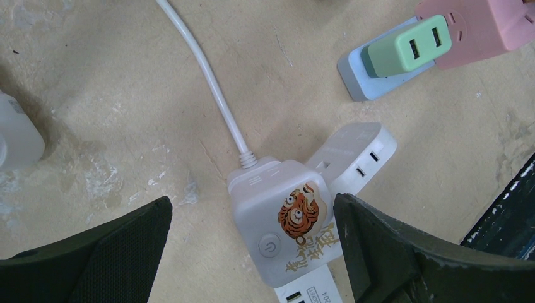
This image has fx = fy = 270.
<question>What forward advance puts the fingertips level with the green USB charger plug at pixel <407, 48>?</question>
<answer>86 mm</answer>
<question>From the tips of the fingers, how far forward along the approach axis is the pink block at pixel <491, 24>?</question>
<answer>96 mm</answer>
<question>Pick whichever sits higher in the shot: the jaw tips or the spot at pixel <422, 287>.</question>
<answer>the jaw tips</answer>
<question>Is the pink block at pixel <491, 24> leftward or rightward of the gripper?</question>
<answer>right</answer>
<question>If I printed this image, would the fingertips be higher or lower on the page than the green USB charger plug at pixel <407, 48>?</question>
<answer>lower</answer>
